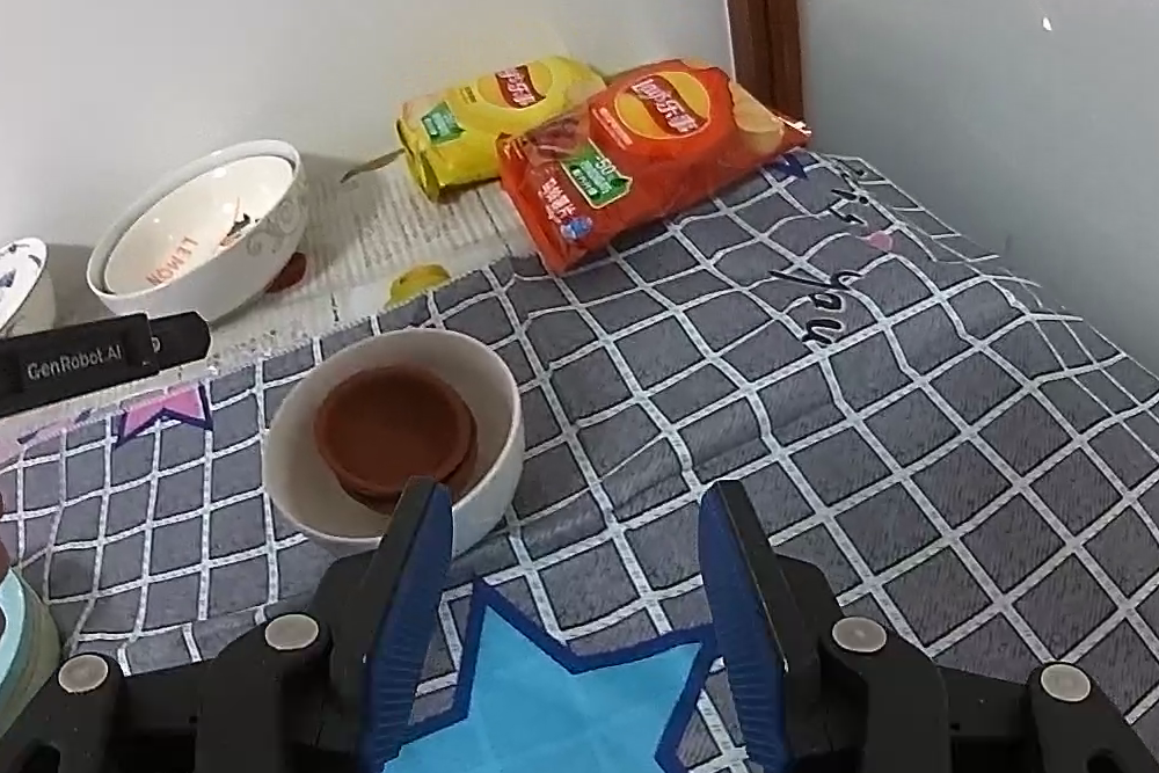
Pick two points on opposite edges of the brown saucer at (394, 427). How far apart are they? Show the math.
Actual size ≈ 7.3 cm
Edges: (322, 458), (468, 406)
Apparent size = √((468 − 322)² + (458 − 406)²) = 155 px
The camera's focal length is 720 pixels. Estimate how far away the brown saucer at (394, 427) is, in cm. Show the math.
Depth = focal length × actual size ÷ apparent size = 720 × 7.3 ÷ 155 = 33.9 cm
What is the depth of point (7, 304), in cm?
52.2
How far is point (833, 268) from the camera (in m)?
0.39
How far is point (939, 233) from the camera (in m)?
0.45
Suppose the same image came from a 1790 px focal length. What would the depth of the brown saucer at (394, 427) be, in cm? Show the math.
Depth = focal length × actual size ÷ apparent size = 1790 × 7.3 ÷ 155 = 84.3 cm
